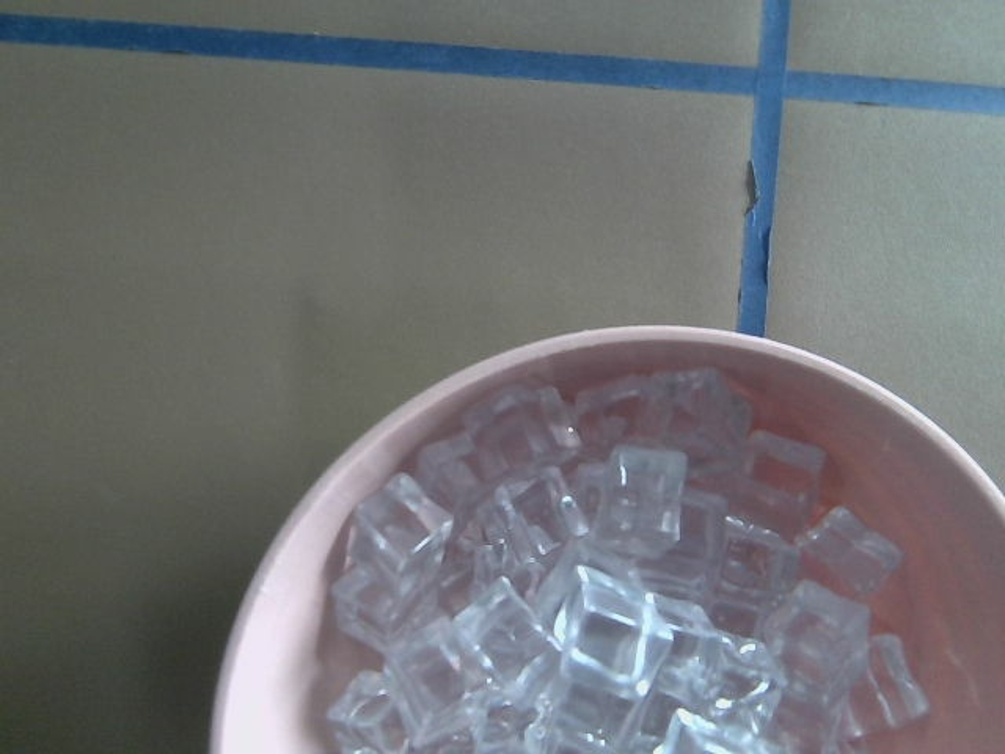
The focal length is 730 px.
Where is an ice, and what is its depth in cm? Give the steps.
Pixel: (850, 556)
Edges: (814, 528), (881, 582)
Apparent size = sqrt((881 - 814)^2 + (582 - 528)^2) = 86 px
True size ≈ 2.4 cm
Distance = focal length * true size / apparent size = 730 * 2.4 / 86 = 20.4 cm
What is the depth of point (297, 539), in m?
0.169
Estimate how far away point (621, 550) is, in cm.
20.0
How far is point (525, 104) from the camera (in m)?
0.261
